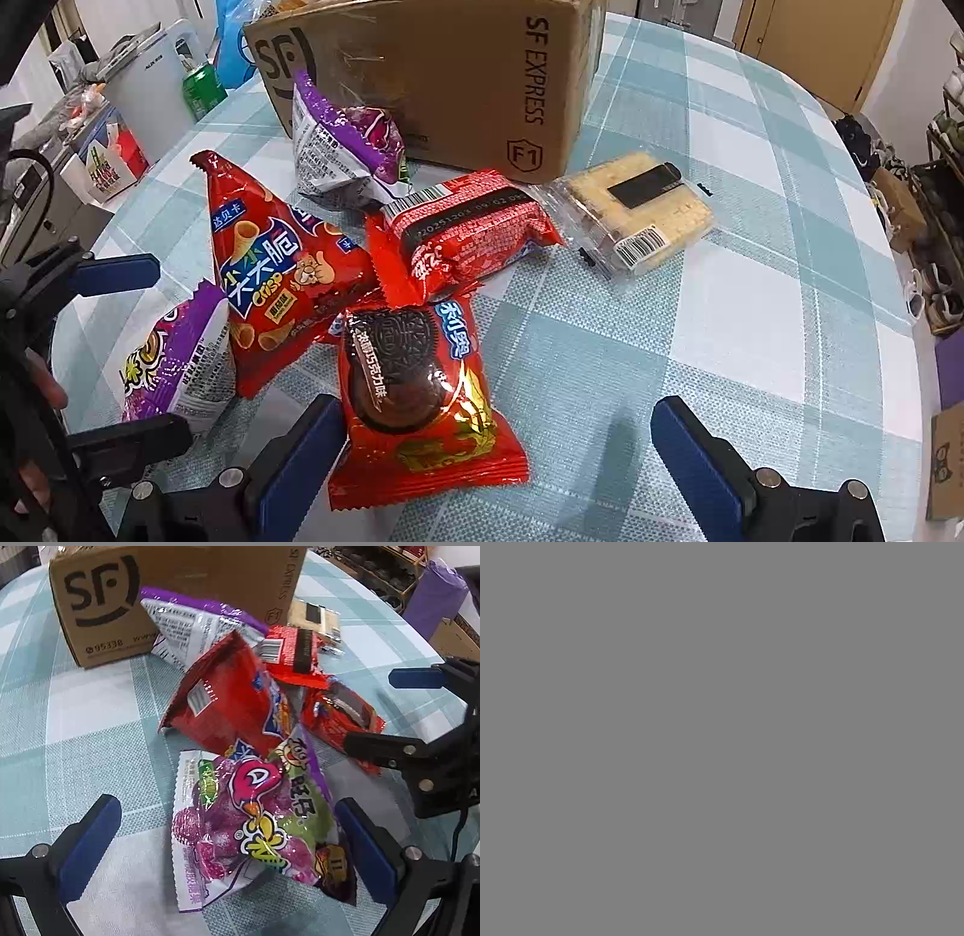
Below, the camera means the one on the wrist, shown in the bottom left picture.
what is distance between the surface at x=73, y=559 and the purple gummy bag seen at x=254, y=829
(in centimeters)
Just about 19.3 cm.
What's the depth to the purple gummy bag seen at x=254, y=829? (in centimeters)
The depth is 10.4 cm.
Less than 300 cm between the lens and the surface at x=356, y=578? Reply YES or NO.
YES.
